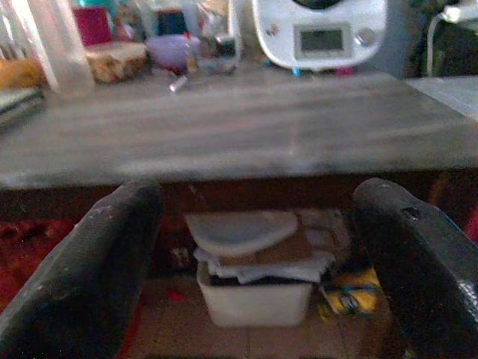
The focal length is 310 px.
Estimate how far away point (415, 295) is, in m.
0.068
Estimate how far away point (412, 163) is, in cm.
33.3
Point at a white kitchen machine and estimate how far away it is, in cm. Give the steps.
Pixel: (316, 35)
Edges: (258, 35), (384, 35)
Apparent span = 384 - 258 = 126 px
Actual span ≈ 26.1 cm
Distance = focal length * actual span / apparent span = 310 * 26.1 / 126 = 64.2 cm
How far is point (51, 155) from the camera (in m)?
0.369
